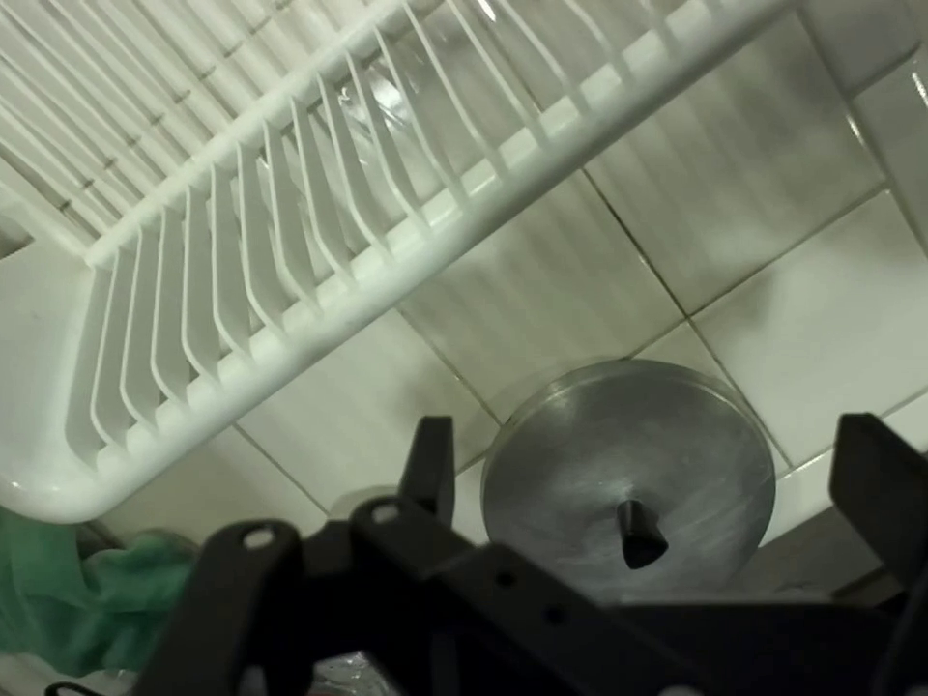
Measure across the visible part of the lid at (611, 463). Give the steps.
Physical size ≈ 14.9 cm
Edge pixels: (516, 409), (757, 547)
Apparent size = sqrt((757 - 516)^2 + (547 - 409)^2) = 278 px
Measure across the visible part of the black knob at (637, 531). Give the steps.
Physical size ≈ 3.2 cm
Edge pixels: (625, 501), (651, 564)
Apparent size = sqrt((651 - 625)^2 + (564 - 501)^2) = 68 px
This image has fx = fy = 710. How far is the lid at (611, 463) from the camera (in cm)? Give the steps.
Distance from the camera = focal length * physical size / apparent size = 710 * 14.9 / 278 = 38.1 cm
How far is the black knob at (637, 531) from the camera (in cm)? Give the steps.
Distance from the camera = focal length * physical size / apparent size = 710 * 3.2 / 68 = 33.4 cm
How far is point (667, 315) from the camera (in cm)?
35.0
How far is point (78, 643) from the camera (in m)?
0.39
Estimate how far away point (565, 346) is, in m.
0.36
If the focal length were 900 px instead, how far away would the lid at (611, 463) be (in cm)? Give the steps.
Distance from the camera = focal length * physical size / apparent size = 900 * 14.9 / 278 = 48.2 cm
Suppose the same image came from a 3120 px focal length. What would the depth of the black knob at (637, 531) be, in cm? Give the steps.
Distance from the camera = focal length * physical size / apparent size = 3120 * 3.2 / 68 = 146.8 cm
